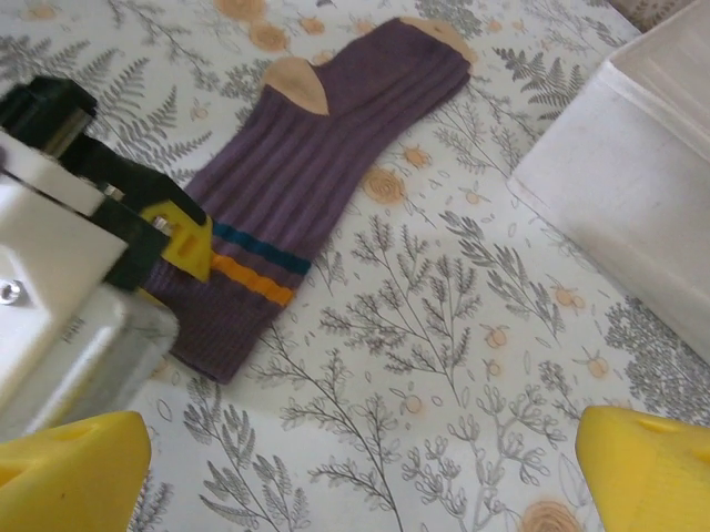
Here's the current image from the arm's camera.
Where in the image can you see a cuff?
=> <211, 321>
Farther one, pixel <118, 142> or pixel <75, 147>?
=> pixel <118, 142>
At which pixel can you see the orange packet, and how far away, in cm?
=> no orange packet visible
